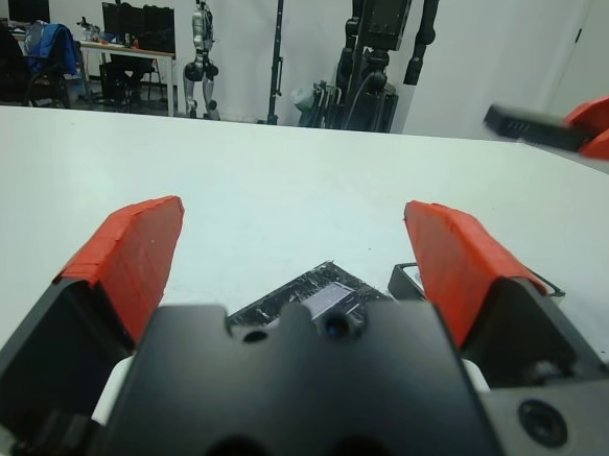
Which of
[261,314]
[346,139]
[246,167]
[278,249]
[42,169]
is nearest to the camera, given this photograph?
[261,314]

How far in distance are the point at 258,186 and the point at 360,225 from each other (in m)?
0.130

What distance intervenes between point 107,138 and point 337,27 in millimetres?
2497

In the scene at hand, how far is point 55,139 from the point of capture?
0.410m

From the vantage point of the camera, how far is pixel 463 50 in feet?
8.038

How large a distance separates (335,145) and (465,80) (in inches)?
99.42

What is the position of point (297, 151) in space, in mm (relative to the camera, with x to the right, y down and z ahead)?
(-12, -124, 516)

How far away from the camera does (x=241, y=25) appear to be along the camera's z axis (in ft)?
7.762

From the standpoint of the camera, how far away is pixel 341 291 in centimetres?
17.5

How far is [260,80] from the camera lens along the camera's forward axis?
257.0 centimetres

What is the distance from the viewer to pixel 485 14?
233.9cm

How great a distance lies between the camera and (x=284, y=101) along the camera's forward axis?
267.0 cm

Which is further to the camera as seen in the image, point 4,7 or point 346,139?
point 4,7

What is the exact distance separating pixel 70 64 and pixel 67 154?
188.3 centimetres

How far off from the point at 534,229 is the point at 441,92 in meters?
2.618

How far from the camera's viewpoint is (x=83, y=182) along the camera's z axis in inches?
12.16

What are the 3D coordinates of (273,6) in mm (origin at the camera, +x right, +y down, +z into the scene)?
(-230, -1623, 2334)

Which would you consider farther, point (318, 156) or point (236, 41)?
point (236, 41)

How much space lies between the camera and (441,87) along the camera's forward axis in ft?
8.425

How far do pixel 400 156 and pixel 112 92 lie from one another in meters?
2.851

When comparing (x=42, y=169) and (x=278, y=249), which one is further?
(x=42, y=169)

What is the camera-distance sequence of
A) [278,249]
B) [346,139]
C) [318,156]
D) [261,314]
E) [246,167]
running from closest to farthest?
1. [261,314]
2. [278,249]
3. [246,167]
4. [318,156]
5. [346,139]

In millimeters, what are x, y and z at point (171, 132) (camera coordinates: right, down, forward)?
(-219, -159, 518)
